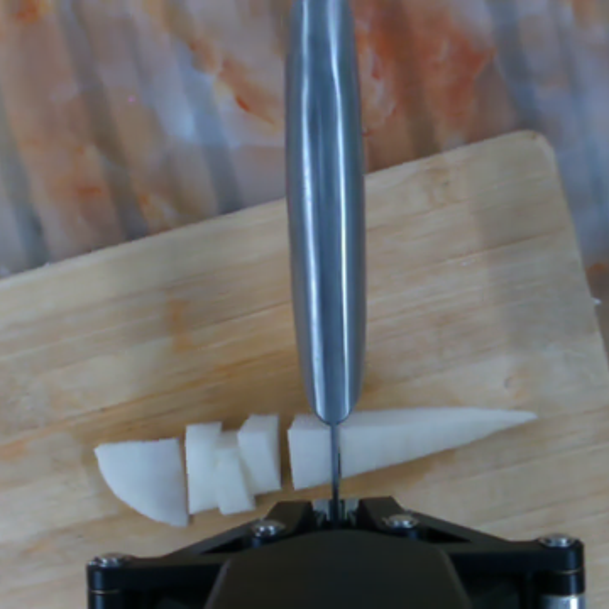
Between the grey handle at (325, 158) and the white radish at (141, 467), the nearer to the camera turns out to be the grey handle.
To grasp the white radish at (141, 467), the gripper must open about 2.8 cm.
